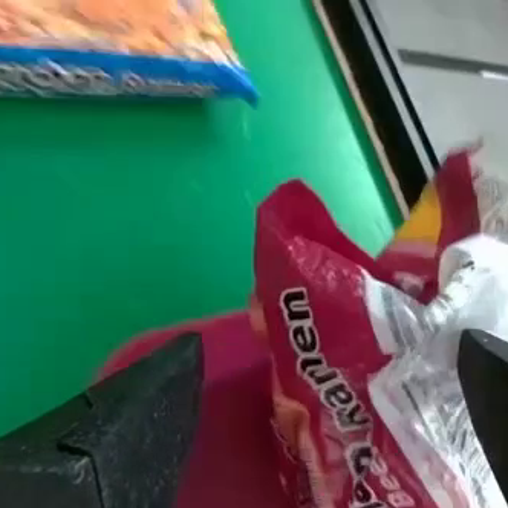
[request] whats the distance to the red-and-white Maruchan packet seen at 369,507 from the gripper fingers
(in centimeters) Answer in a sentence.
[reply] The red-and-white Maruchan packet seen at 369,507 is located 3.3 cm from the end effector's fingertips.
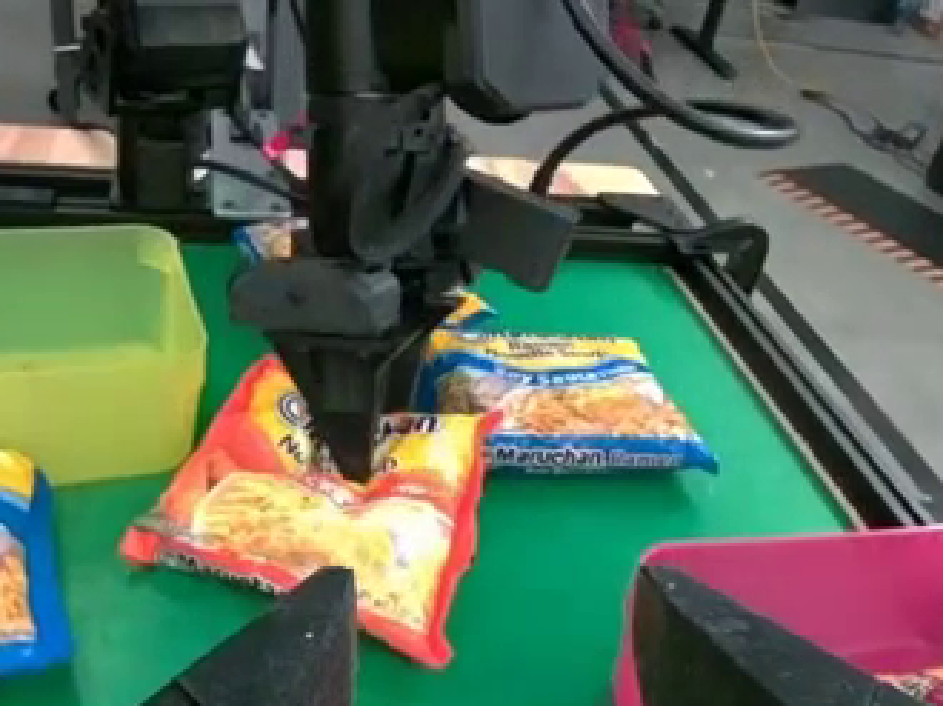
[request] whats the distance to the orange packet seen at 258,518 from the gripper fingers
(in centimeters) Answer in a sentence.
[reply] The orange packet seen at 258,518 is located 27.1 cm from the end effector's fingertips.
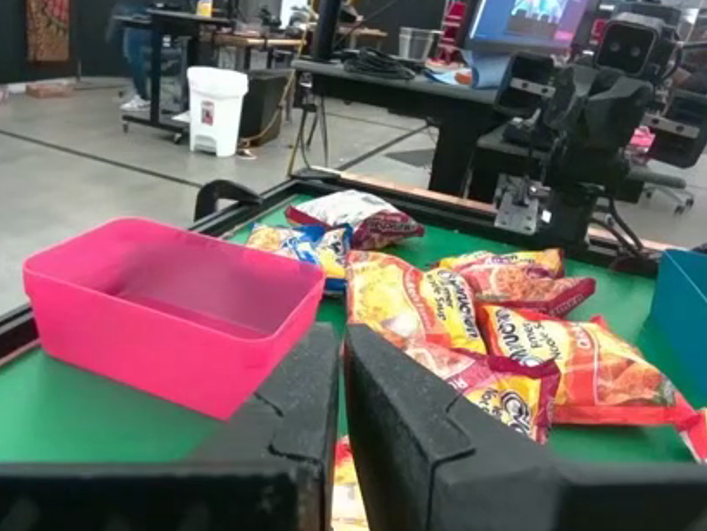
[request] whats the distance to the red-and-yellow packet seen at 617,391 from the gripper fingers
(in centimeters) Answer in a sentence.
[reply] The red-and-yellow packet seen at 617,391 is located 35.5 cm from the end effector's fingertips.
